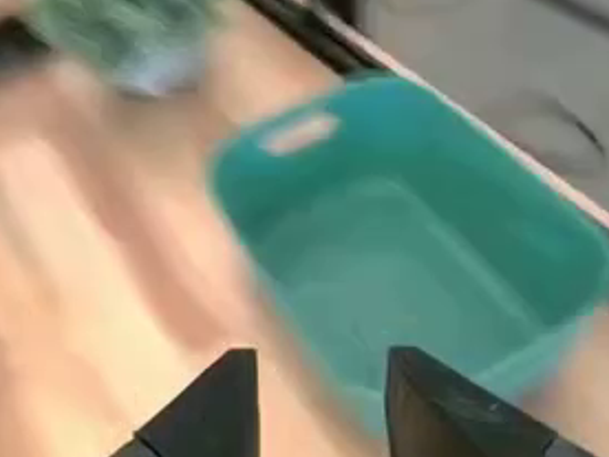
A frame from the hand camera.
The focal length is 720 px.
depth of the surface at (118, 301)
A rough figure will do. It's roughly 18in from the lens.
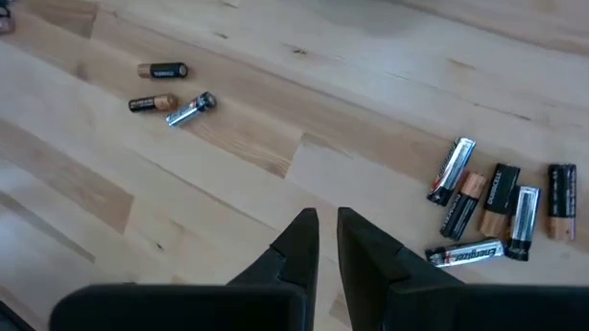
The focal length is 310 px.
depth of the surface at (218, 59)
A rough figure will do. It's roughly 11in from the lens.
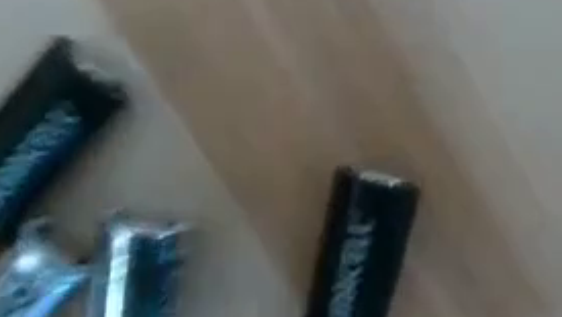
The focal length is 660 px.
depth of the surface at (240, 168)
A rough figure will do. It's roughly 4in from the lens.
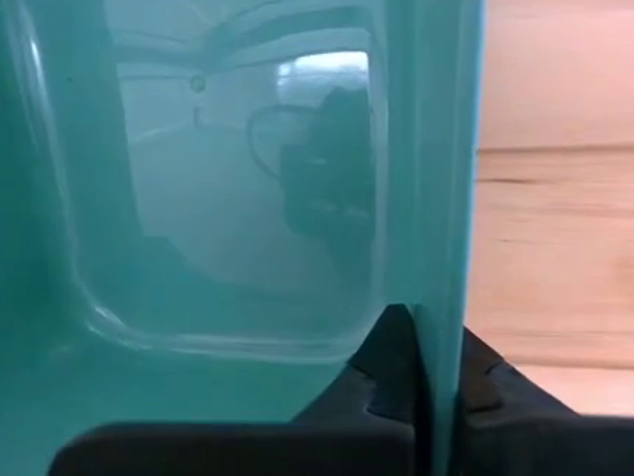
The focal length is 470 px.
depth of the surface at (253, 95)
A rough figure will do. It's roughly 6in from the lens.
